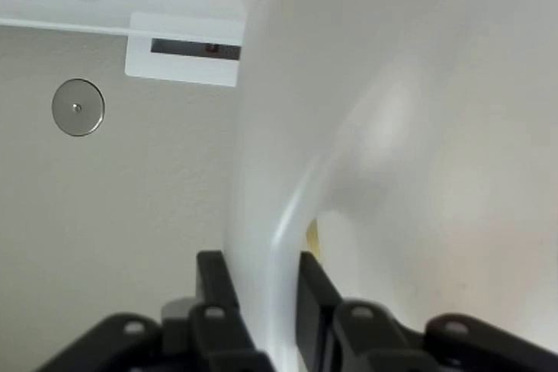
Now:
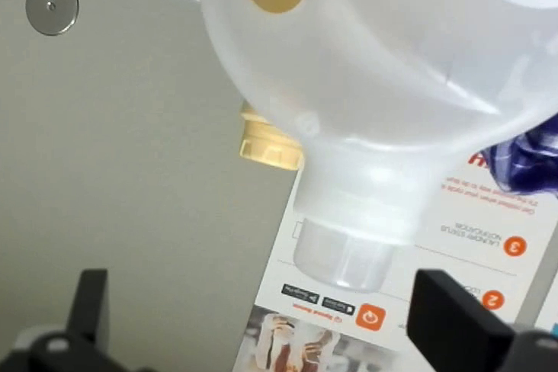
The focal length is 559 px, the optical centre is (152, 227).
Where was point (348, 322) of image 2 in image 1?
out of view
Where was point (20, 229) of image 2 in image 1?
[70, 329]
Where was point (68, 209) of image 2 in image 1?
[116, 304]
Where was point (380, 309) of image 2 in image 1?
out of view
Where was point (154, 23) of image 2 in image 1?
[181, 111]
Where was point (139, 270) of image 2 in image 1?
hidden
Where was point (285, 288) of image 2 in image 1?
hidden
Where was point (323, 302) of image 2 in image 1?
out of view
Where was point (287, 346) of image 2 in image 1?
out of view
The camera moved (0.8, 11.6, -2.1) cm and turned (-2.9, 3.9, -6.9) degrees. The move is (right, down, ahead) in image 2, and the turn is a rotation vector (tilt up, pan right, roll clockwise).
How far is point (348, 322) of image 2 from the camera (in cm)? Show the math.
In image 1: out of view, so can't triangulate
Depth ≈ 104.3 cm
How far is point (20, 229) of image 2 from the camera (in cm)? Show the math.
In image 1: (70, 329)
Lens distortion: small
Without the rotation = (70, 329) rotated by (2.9, -3.9, 6.9) degrees = (21, 288)
Parallax in y = 288 − 229 = 59 px
Pixels from centre = 288 − 227 = 61 px
Depth = (focal length × move down − pixels from centre × move ahead) ÷ parallax = (559 × 11.6 − 61 × (-2.1)) ÷ 59 = (6484.4 − (-128.1)) ÷ 59 = 6612.5 ÷ 59 = 112.1 cm
